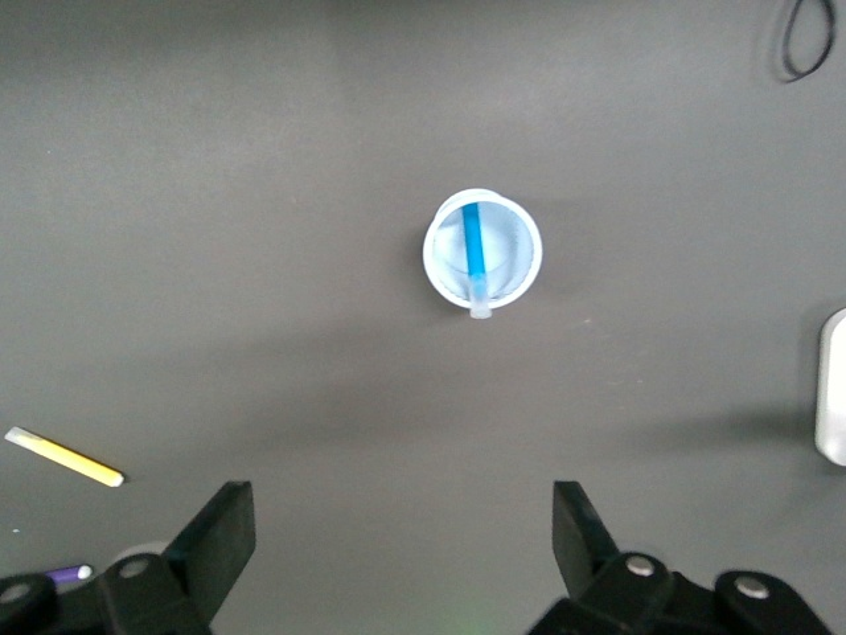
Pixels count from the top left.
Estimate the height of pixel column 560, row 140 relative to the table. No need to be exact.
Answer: 0 inches.
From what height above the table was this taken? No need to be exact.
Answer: 20 inches.
